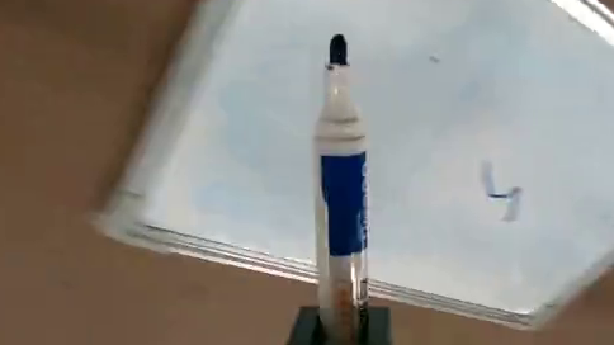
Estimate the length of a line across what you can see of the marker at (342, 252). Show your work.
True span ~ 1.3 cm
Edges: (316, 252), (365, 252)
Span in the image = 365 - 316 = 49 px
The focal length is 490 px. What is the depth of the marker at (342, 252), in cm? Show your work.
Distance from the camera = focal length * true span / span in the image = 490 * 1.3 / 49 = 13.0 cm
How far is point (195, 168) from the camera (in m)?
0.324
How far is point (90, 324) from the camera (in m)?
0.407
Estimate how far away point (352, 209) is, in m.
0.128
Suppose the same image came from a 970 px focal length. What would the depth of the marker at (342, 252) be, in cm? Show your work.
Distance from the camera = focal length * true span / span in the image = 970 * 1.3 / 49 = 25.7 cm
